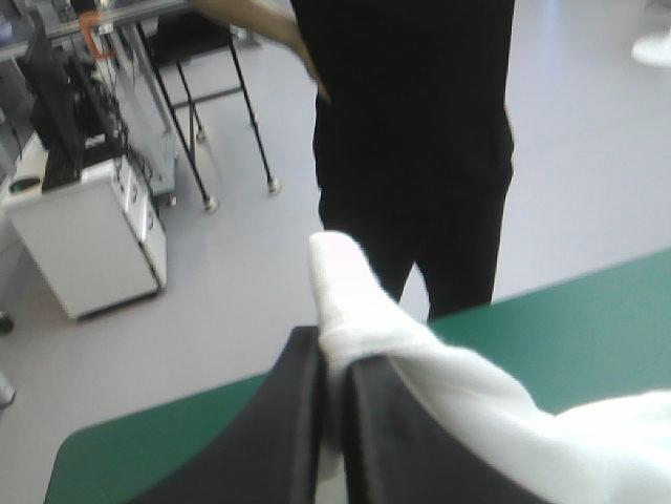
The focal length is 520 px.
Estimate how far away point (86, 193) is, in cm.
205.4
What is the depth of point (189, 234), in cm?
271.5
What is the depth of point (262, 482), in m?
0.062
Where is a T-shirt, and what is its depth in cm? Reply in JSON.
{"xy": [413, 130], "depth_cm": 78.6}
